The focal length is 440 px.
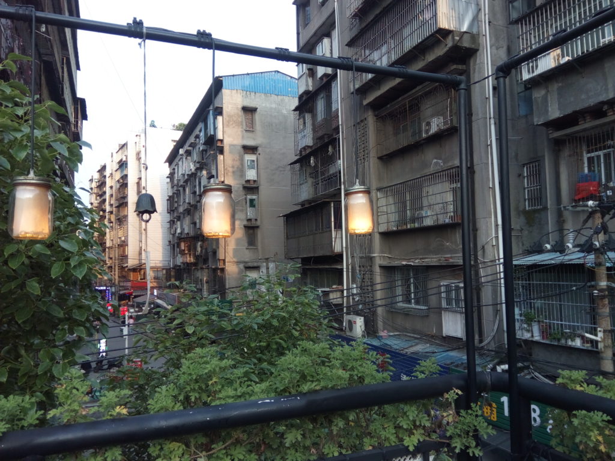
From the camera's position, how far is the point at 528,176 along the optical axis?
1165 centimetres

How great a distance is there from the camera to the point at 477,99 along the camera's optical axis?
39.1ft

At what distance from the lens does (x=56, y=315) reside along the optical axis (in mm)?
3051

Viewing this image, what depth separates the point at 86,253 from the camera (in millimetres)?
3182

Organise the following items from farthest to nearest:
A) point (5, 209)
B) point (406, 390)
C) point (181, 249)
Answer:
1. point (181, 249)
2. point (5, 209)
3. point (406, 390)

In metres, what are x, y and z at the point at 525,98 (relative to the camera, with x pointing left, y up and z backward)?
(-5.89, 3.58, -11.99)

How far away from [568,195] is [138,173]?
138 ft

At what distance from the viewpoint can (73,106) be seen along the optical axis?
17609 mm

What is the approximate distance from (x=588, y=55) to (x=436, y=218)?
549 centimetres

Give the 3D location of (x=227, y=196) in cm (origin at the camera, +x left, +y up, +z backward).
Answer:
(62, 27, -346)

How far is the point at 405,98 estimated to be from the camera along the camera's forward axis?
1427cm

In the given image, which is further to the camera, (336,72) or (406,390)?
(336,72)

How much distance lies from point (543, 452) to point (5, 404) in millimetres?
2856

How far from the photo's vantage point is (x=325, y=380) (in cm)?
257

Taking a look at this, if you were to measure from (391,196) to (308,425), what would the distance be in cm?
1348

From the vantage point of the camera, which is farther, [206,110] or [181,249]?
[181,249]

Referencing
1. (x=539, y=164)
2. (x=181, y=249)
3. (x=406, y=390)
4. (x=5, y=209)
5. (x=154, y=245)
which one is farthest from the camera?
(x=154, y=245)

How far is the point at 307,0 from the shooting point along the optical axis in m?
21.8

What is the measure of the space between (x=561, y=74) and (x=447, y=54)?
130 inches

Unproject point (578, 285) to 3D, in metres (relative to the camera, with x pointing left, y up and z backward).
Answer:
(-5.76, -1.17, -9.41)

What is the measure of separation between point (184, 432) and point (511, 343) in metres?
2.35

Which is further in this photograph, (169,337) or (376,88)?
(376,88)

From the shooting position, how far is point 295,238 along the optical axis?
2177 cm
